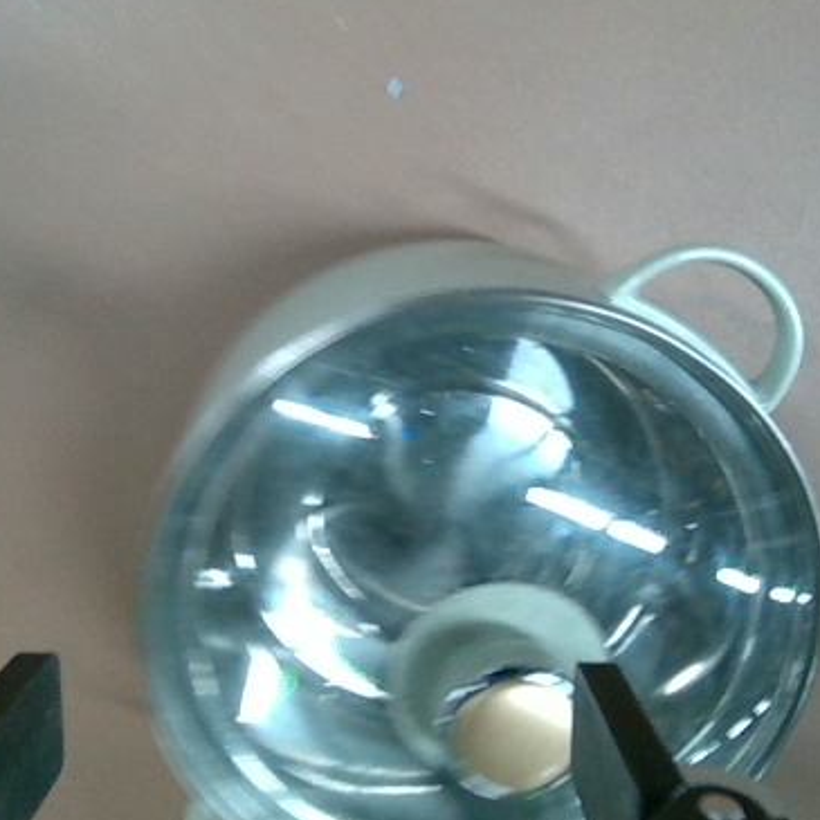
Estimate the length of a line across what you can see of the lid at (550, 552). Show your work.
Physical size ≈ 23.2 cm
Opposite edges: (179, 767), (771, 426)
Size in the image = √((771 - 179)² + (767 - 426)²) = 683 px
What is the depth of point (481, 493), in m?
0.406
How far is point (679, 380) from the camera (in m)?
0.287
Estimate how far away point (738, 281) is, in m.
0.412
